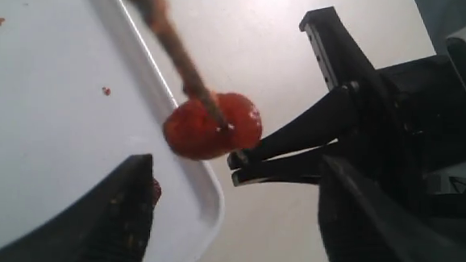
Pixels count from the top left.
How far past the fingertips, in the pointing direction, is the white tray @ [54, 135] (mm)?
127 mm from the fingertips.
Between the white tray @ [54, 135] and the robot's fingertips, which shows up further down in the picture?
The robot's fingertips are further down in the picture.
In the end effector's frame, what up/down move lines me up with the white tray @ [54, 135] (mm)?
Go 53 mm down.
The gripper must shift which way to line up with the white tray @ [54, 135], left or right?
Easy: left.
